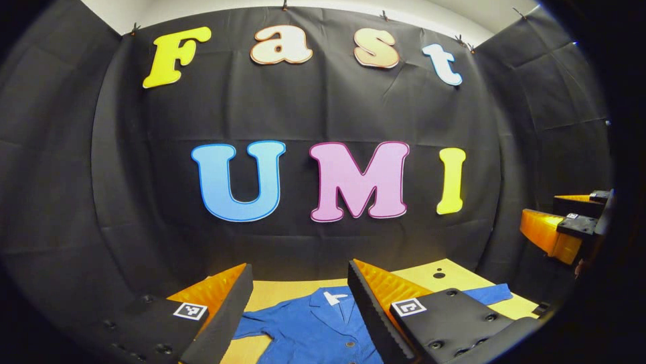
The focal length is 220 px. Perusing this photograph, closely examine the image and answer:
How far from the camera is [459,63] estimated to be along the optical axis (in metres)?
0.699

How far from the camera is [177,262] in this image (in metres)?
0.693

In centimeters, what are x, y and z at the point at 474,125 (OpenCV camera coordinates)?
(69.3, -26.7, 75.2)

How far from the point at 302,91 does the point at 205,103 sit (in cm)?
35.1

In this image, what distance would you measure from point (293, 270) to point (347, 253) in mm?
226

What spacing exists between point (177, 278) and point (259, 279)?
0.390m

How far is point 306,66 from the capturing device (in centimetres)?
65.2

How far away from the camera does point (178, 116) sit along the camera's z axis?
0.614 metres

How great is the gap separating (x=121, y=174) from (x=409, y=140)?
113.5cm

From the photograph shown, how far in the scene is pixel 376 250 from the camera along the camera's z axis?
777 mm

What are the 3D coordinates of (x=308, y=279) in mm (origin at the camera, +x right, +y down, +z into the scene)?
(-46, 453, 797)

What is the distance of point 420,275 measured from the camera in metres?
0.750

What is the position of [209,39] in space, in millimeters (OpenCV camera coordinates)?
(-423, -635, 574)

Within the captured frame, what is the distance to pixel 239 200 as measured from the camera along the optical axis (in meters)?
0.691

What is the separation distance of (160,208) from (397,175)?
918 millimetres

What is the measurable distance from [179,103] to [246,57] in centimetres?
31.4

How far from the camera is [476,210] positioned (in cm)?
81.5

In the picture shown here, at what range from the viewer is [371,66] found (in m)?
0.682
